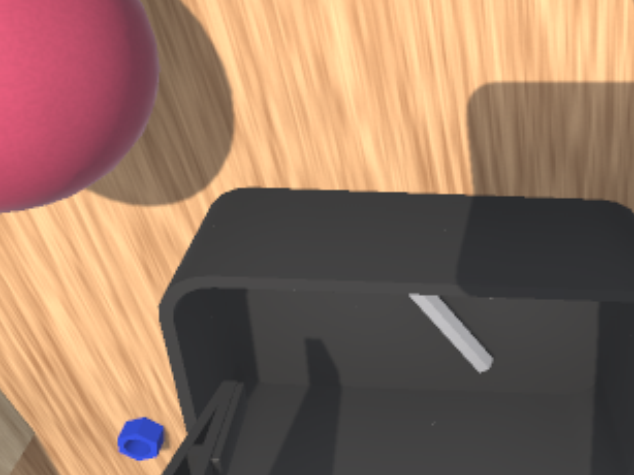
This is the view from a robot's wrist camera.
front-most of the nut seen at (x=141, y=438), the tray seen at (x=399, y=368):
The tray
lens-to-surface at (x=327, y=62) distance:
14.5 centimetres
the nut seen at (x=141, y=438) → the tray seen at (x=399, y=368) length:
9.2 centimetres
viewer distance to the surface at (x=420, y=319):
18.7 centimetres
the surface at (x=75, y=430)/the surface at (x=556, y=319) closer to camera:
The surface at (x=556, y=319)
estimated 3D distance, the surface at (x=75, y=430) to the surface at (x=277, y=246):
13.6 centimetres
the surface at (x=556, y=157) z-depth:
15.1 centimetres
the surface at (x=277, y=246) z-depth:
15.0 centimetres
